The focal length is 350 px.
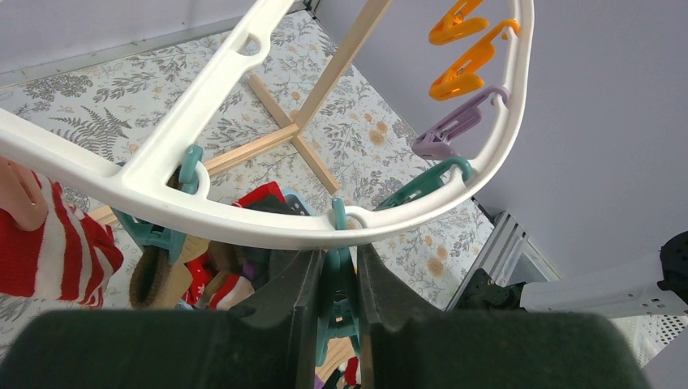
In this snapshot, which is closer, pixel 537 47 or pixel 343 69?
pixel 343 69

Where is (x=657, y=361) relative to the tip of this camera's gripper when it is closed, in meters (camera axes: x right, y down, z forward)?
(0.320, 0.147, 0.203)

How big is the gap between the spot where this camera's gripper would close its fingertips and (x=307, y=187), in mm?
494

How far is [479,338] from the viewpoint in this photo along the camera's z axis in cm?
3.3

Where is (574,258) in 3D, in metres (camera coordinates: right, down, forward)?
(0.551, 0.146, 0.831)

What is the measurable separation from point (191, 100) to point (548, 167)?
81.0 centimetres

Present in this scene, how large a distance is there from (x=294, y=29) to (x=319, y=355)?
2.709 feet

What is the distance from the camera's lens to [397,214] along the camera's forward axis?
12.9cm

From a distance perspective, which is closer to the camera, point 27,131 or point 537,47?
point 27,131

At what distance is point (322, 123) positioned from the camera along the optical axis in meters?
0.720

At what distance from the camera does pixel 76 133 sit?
492 mm

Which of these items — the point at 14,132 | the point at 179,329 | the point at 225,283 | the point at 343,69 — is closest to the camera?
the point at 179,329

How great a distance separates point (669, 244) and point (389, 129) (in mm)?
535

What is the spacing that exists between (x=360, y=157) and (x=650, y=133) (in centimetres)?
52.3

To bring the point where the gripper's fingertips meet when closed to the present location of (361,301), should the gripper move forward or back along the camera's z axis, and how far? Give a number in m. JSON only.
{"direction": "back", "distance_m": 0.064}

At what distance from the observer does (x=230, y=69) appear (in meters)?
0.117

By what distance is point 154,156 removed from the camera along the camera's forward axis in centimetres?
9.5

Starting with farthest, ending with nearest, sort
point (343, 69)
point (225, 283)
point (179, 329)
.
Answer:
point (343, 69) > point (225, 283) > point (179, 329)

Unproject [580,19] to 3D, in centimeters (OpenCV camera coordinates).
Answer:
(39.9, -30.5, 58.6)

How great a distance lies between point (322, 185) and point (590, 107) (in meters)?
0.522

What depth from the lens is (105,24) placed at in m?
0.538

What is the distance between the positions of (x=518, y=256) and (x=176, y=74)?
826 millimetres

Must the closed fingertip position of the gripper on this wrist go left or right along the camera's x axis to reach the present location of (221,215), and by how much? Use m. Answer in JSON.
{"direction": "left", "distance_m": 0.033}

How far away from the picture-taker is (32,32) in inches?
18.58

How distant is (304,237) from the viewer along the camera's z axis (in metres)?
0.110

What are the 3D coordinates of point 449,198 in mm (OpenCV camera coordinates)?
(43, 0, 144)

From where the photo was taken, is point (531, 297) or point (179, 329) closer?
point (179, 329)
